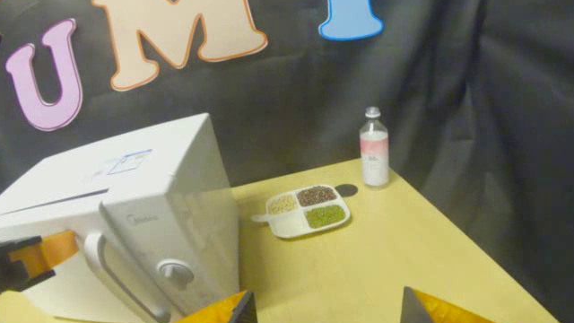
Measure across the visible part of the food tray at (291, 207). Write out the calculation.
Real size ≈ 17.7 cm
Opposite edges: (259, 221), (344, 201)
Apparent size = sqrt((344 - 259)^2 + (221 - 201)^2) = 87 px
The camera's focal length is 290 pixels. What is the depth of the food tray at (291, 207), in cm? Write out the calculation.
Depth = focal length * real size / apparent size = 290 * 17.7 / 87 = 59.0 cm
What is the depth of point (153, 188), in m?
0.237
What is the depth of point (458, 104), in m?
0.751
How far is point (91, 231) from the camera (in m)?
0.229
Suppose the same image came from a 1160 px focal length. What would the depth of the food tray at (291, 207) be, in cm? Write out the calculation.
Depth = focal length * real size / apparent size = 1160 * 17.7 / 87 = 236.0 cm
